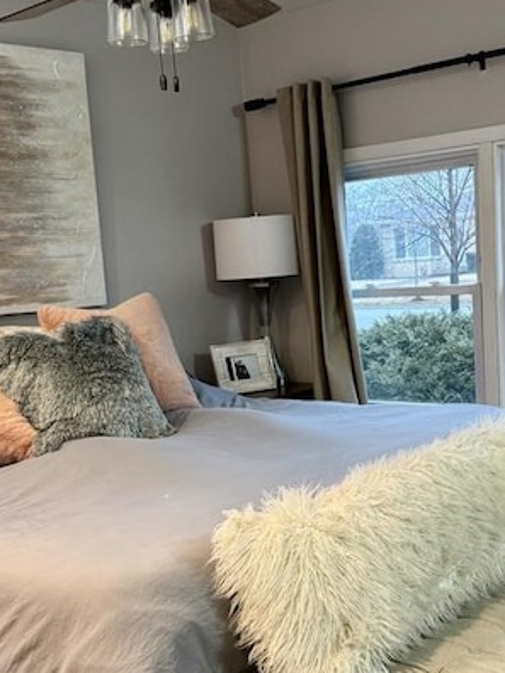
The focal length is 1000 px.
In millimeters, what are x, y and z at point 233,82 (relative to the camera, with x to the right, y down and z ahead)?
(-82, -1171, 4813)

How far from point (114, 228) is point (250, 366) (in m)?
0.83

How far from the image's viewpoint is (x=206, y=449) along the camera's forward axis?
9.55ft

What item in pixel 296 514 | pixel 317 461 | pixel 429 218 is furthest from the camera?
pixel 429 218

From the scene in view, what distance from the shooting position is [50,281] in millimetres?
4044

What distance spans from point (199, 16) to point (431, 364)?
7.11 feet

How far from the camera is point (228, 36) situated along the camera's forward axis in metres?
4.79

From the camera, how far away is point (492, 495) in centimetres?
234

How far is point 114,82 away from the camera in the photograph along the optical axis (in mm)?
4359

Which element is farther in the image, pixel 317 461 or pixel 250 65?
pixel 250 65

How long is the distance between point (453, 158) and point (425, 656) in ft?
8.51

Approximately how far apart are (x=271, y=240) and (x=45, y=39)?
3.96ft

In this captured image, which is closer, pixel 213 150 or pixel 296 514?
pixel 296 514

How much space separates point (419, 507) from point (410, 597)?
0.66 ft

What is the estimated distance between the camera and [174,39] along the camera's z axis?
2.63m

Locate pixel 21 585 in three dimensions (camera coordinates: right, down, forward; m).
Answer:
(-0.46, 0.49, 1.97)

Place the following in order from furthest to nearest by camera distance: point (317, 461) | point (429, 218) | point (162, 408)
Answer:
point (429, 218) → point (162, 408) → point (317, 461)

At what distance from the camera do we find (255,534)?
1.93 meters

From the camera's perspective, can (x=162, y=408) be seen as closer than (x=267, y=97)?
Yes

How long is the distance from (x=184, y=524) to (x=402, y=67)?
8.78 ft

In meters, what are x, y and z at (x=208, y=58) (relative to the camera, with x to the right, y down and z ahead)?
(-0.19, -1.25, 4.70)

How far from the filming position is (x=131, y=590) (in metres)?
1.83

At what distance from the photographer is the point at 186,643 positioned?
181 cm
